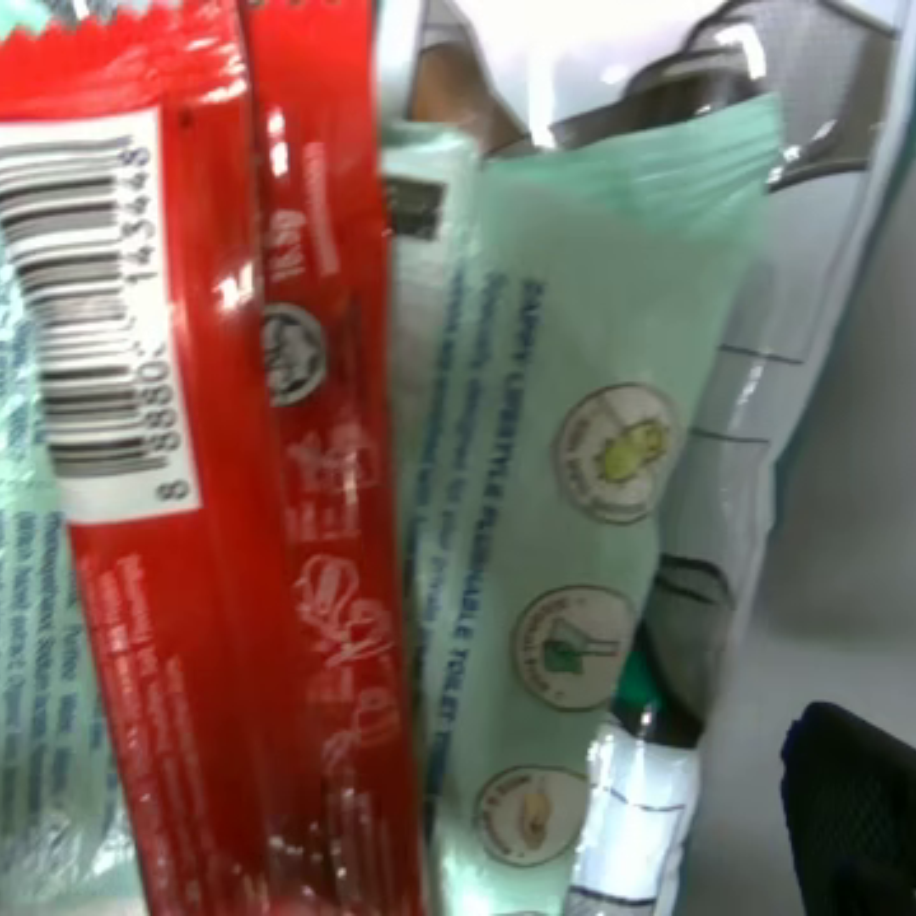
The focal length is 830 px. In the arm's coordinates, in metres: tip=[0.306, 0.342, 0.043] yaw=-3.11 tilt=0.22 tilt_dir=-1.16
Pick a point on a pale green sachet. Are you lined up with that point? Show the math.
Pale green sachet: pixel (578, 316)
Where the gripper would land: (356, 752)
Gap right in the picture: about 0.021 m
Gap up in the picture: about 0.051 m
Picture right, in the arm's axes = (cos(yaw), sin(yaw)) = (cos(-3.11), sin(-3.11)) = (-1.000, -0.032)
Picture up, in the arm's axes = (-sin(yaw), cos(yaw)) = (0.032, -1.000)
Move = gap right * picture right + gap up * picture up = 0.021 * (-1.000, -0.032) + 0.051 * (0.032, -1.000) = (-0.019, -0.052) m
New position = tip + move = (0.306, 0.342) + (-0.019, -0.052) = (0.287, 0.290) m
Length of the move = sqrt((-0.019)^2 + (-0.052)^2) = 0.055 m
Lined up (within 0.02 m)? 0.055 >= 0.02, so no
